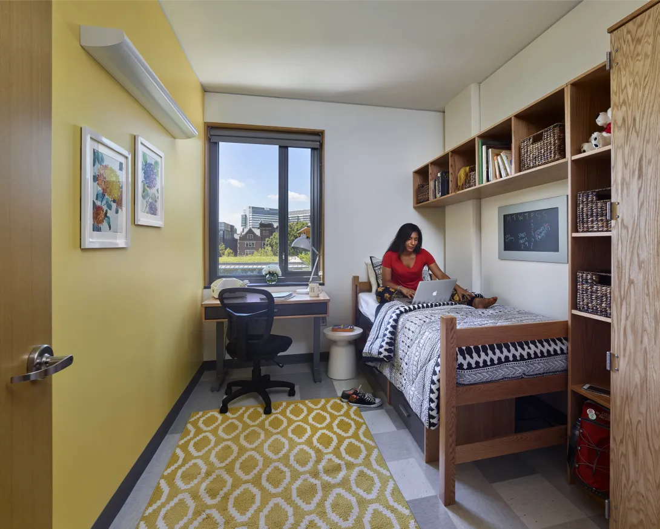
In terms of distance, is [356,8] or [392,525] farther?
[356,8]

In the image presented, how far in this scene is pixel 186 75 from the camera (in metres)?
2.56

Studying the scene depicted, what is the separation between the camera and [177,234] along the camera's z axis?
2.39 m

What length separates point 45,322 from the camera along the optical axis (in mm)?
759

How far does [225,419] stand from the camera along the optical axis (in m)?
2.23

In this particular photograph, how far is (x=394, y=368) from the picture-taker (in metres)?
2.12

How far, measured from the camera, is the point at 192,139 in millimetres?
2783

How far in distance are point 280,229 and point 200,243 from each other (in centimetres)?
84

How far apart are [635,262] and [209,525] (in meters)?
2.12

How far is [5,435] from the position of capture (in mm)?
603

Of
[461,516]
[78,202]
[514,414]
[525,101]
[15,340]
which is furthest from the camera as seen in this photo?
[525,101]

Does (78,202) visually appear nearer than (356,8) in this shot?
Yes

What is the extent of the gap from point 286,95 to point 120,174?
2247 mm

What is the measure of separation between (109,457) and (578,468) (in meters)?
2.24

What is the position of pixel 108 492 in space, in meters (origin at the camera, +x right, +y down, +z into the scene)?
(-1.02, 1.05, 1.39)

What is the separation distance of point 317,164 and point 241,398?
248 centimetres

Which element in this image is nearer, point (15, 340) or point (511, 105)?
point (15, 340)

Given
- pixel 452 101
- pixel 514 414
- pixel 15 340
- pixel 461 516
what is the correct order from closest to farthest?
1. pixel 15 340
2. pixel 461 516
3. pixel 514 414
4. pixel 452 101

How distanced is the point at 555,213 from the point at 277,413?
2.53 m

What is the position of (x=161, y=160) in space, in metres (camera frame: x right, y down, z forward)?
(-1.13, -0.70, 2.03)

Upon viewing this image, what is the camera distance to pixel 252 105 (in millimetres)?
3205

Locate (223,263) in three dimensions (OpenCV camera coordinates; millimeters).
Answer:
(-1170, -10, 3332)

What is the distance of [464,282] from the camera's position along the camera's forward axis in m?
3.18
